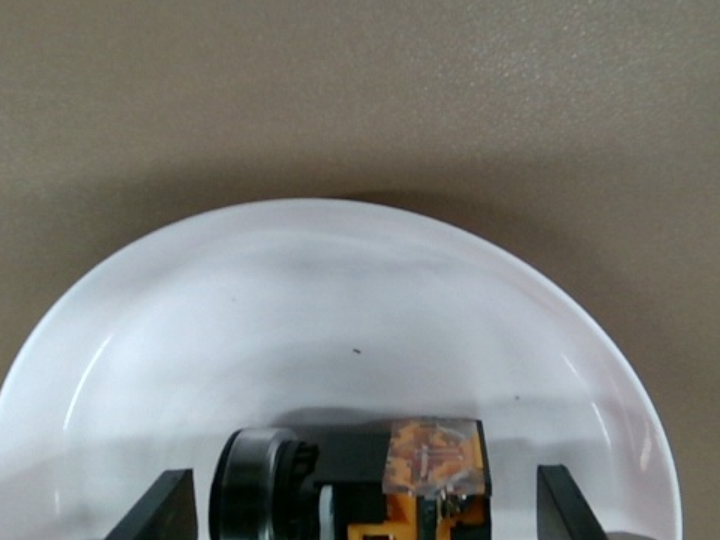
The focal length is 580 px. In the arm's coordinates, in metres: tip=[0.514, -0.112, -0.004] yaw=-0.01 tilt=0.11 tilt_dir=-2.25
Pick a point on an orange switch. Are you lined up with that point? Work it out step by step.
Orange switch: at (356, 512)
Spot straight below the gripper: (365, 477)
Offset right in the image ≈ 0.001 m
Offset up in the image ≈ 0.009 m (measured parallel to the ground, though from here the point appears below the landing spot)
Image right, in the arm's axes = (cos(yaw), sin(yaw)) = (cos(-0.01), sin(-0.01)) = (1.000, -0.010)
Image up, in the arm's axes = (-sin(yaw), cos(yaw)) = (0.010, 1.000)
Move = offset right × image right + offset up × image up = 0.001 × (1.000, -0.010) + 0.009 × (0.010, 1.000) = (0.001, 0.009) m
Goal = tip + move = (0.514, -0.112) + (0.001, 0.009) = (0.515, -0.103) m
Length of the move = √(0.001² + 0.009²) = 0.009 m
Lined up (within 0.02 m)? 0.009 < 0.02, so yes
